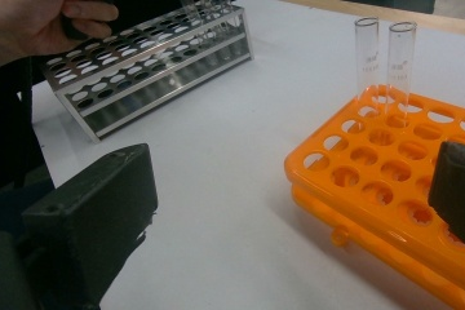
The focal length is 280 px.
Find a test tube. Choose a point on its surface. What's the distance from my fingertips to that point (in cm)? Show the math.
Where the fingertips would meet: at (294, 176), depth ≈ 11.2 cm
Test tube: at (402, 30), depth ≈ 16.5 cm
Forward = object depth - fingertip depth = 16.5 - 11.2 = 5.3 cm
Right of the fingertips ≈ 6.9 cm
Down from the fingertips ≈ -8.3 cm
Distance = √(forward² + right² + down²) = √(5.3² + 6.9² + (-8.3)²) = 12.0 cm
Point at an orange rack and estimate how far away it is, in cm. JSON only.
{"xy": [361, 165], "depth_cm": 18.2}
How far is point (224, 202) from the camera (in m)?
0.241
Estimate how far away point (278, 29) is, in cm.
48.6
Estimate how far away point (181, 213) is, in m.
0.239
